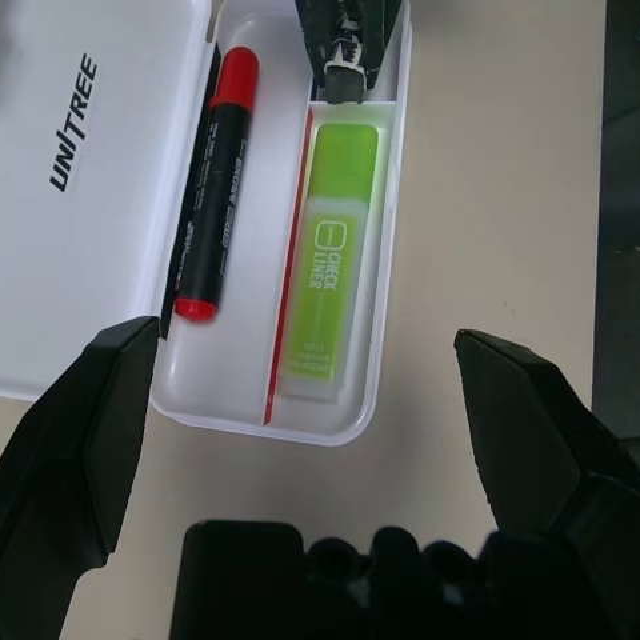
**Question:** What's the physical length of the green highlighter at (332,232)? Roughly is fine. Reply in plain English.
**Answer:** I make the green highlighter at (332,232) about 11 centimetres.

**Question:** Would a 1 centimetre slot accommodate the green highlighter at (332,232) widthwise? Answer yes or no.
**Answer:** no

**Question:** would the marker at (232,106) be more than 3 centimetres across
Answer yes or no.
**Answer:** no

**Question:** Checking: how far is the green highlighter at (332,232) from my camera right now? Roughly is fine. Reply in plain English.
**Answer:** 20 centimetres, roughly.

